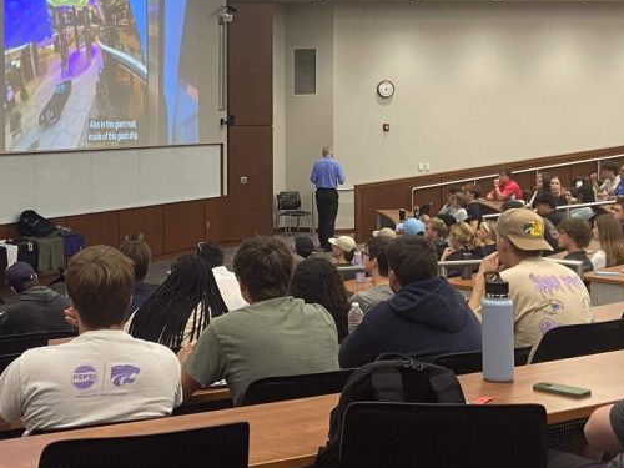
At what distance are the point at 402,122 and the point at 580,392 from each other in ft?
50.9

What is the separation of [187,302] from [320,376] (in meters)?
1.54

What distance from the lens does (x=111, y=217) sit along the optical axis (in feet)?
45.0

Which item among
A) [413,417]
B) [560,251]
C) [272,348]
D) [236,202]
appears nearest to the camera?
[413,417]

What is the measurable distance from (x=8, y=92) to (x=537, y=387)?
31.5ft

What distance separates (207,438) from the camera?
2.41 meters

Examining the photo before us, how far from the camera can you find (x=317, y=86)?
59.6ft

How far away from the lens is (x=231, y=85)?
1582 cm

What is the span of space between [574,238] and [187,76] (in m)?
8.26

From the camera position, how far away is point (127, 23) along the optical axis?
13.6 m

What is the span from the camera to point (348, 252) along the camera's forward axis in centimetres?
1112

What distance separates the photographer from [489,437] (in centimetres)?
257

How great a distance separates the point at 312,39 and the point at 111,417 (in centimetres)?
1555

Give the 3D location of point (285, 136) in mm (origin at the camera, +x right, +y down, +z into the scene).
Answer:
(-478, -1707, 18450)

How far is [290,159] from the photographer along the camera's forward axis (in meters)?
18.5

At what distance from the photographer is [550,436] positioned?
3523 mm

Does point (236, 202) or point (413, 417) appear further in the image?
point (236, 202)

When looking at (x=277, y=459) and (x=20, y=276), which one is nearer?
(x=277, y=459)

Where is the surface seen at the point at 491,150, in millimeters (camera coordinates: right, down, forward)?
(3163, -1508, 19167)

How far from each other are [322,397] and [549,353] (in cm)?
131

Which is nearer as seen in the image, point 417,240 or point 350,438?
point 350,438

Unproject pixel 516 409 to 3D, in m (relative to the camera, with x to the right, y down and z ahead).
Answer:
(0.47, 0.41, 2.55)

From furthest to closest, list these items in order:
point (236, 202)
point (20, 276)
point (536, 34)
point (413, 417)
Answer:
point (536, 34), point (236, 202), point (20, 276), point (413, 417)
